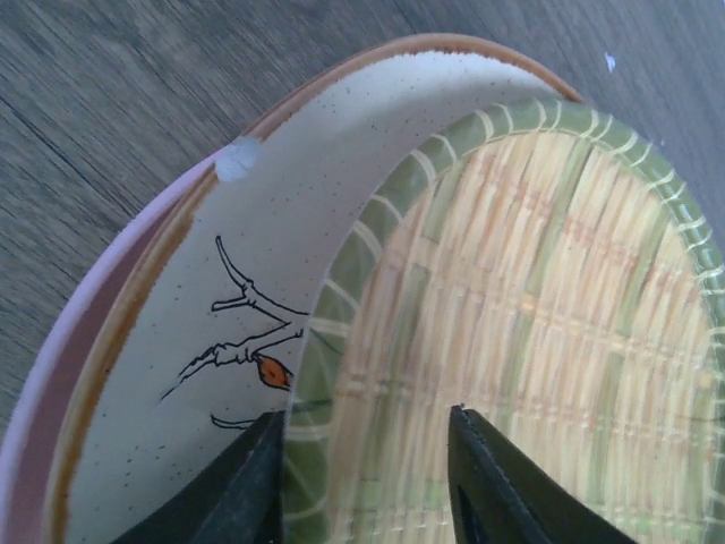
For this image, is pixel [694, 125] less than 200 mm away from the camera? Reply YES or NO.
NO.
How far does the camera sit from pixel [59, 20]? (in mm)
Approx. 104 mm.
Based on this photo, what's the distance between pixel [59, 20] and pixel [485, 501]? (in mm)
Approx. 138 mm.
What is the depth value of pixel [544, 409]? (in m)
Approx. 0.133 m.
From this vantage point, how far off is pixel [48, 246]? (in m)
Approx. 0.101 m.
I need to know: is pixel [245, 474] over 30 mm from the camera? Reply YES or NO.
YES.
